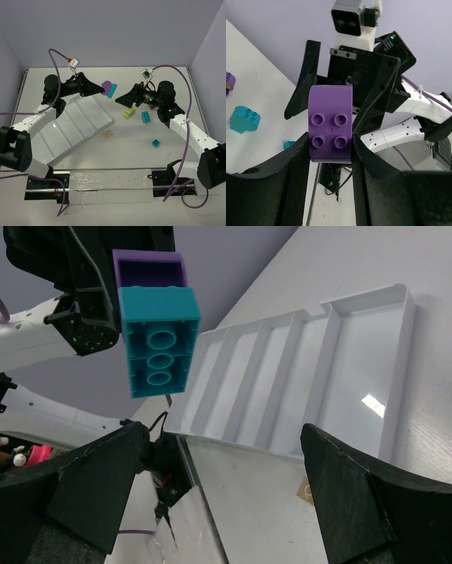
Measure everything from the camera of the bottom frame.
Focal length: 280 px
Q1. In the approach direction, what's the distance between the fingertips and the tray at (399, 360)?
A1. 17.9 cm

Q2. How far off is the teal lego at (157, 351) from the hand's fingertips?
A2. 5.2 cm

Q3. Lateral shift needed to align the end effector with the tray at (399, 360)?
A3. right by 21.9 cm

